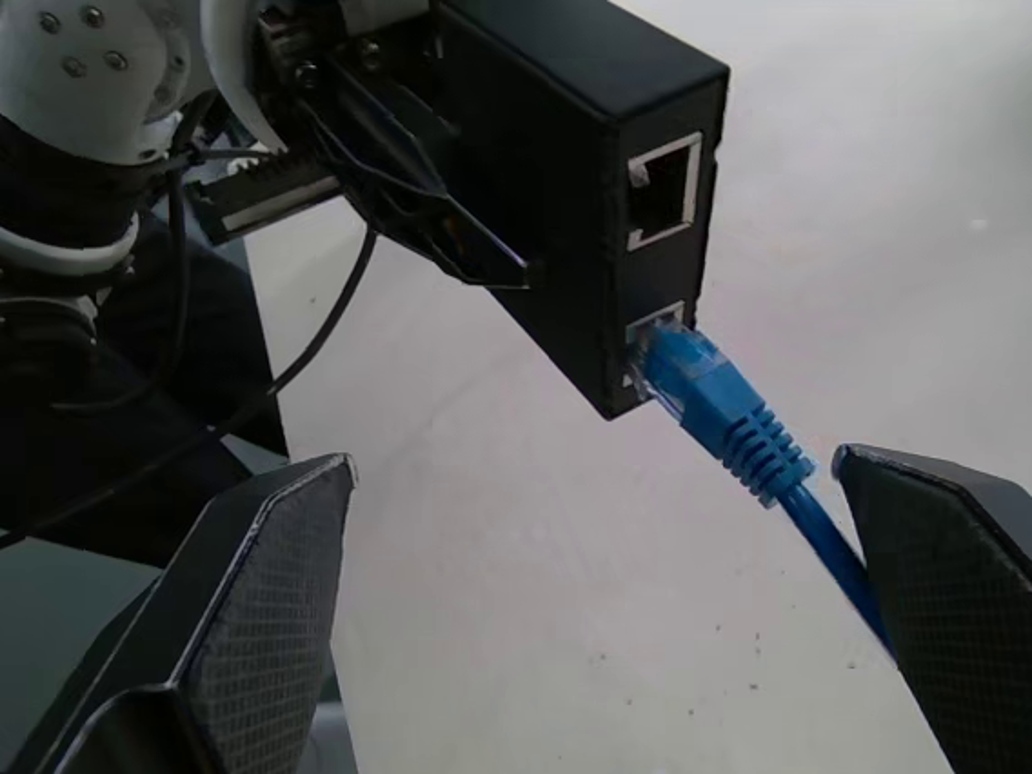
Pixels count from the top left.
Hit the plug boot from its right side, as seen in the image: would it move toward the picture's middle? yes
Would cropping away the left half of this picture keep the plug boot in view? yes
